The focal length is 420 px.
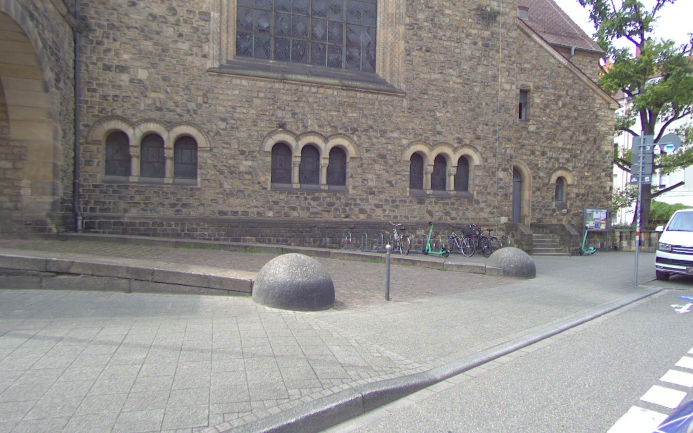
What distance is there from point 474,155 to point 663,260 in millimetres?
7433

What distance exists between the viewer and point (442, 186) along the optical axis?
16856mm

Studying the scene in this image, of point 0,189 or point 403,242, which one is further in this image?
point 403,242

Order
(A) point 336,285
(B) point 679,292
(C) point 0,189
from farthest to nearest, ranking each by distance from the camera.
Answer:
(C) point 0,189, (B) point 679,292, (A) point 336,285

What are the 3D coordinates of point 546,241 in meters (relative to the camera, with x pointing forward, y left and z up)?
(17.43, -8.23, -0.99)

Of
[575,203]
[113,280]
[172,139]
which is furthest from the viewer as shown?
[575,203]

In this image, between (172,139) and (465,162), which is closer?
(172,139)

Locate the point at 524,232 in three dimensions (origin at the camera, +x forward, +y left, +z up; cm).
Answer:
(1630, -687, -61)

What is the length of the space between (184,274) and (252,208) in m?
7.83

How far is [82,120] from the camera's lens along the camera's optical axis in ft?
41.5

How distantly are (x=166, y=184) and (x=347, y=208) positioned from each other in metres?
6.20

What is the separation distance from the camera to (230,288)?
650 cm

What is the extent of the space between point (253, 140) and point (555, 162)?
13.6 meters

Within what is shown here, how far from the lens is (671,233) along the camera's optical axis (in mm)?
11155

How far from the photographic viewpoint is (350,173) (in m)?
15.3

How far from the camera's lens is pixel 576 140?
1969cm

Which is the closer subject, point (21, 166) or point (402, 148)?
point (21, 166)

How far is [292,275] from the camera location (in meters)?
6.06

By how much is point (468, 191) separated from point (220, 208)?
31.9 feet

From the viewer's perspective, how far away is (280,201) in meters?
14.5

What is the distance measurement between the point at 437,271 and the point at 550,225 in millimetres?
9843

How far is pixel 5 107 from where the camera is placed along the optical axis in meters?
10.6

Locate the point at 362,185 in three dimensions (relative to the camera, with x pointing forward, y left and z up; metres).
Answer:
(15.44, -0.58, 1.10)
